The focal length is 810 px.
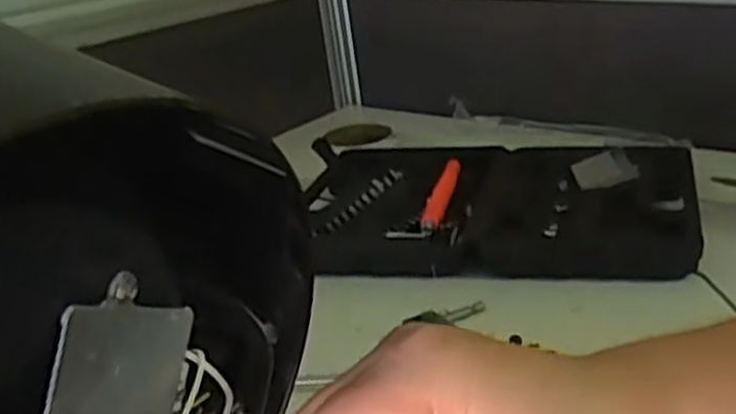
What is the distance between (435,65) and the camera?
0.962 m

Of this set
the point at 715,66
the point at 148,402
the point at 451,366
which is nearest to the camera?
the point at 451,366

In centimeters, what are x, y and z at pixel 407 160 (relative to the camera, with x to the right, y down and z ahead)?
(4.0, -4.5, 79.3)

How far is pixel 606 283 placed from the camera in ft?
1.860

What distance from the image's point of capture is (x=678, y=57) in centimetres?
74.6

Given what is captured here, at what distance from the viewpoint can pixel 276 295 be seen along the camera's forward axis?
15.07 inches

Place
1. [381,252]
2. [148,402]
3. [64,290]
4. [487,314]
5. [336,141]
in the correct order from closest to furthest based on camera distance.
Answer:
[64,290]
[148,402]
[487,314]
[381,252]
[336,141]

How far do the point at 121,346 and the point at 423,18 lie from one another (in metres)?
0.711

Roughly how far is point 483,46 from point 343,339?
1.567ft

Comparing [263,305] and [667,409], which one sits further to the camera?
[263,305]

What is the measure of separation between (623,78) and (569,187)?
153 millimetres

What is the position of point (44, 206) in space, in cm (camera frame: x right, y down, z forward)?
(-8.8, 0.0, 24.5)

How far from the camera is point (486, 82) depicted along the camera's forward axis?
0.934m

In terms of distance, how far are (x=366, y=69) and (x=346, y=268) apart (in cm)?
46.0

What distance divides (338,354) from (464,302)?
0.095 metres

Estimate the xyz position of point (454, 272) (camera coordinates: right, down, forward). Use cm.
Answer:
(6.5, 4.9, 60.5)

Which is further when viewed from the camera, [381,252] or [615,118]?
[615,118]

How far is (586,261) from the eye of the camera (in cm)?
58.0

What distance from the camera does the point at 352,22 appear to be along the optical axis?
101.8 cm

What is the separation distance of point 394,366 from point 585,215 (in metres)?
0.462

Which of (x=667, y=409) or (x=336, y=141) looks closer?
(x=667, y=409)

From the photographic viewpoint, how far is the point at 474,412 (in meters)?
0.213

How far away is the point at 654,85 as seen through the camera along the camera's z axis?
75.6cm
